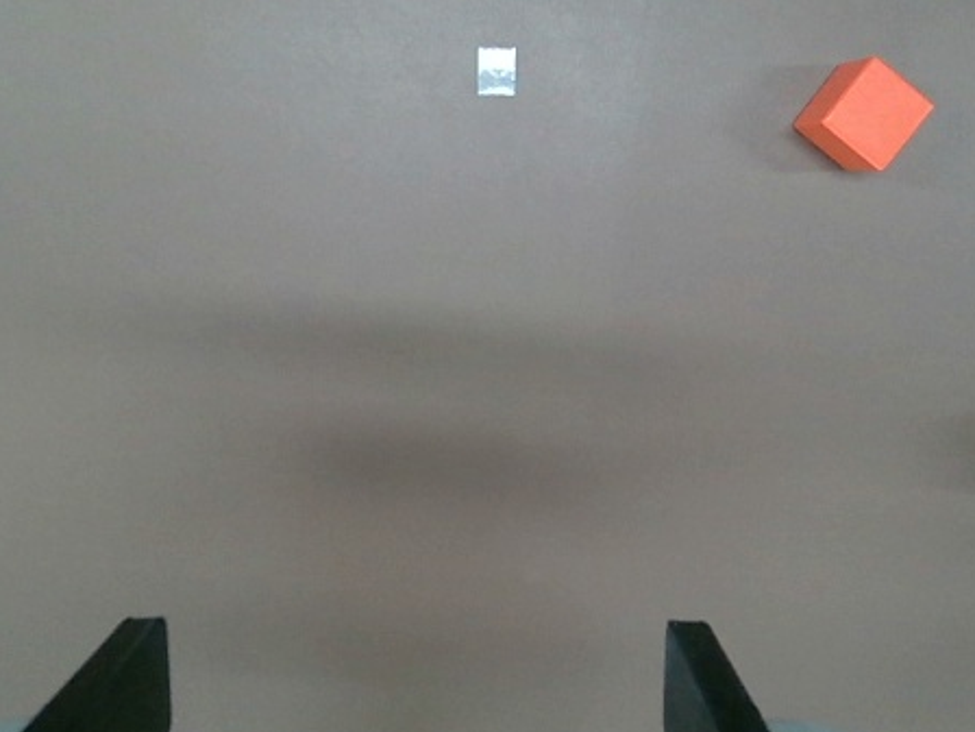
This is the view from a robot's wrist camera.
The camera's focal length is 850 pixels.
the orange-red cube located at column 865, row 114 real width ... 5.9 cm
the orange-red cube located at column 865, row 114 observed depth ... 50.1 cm
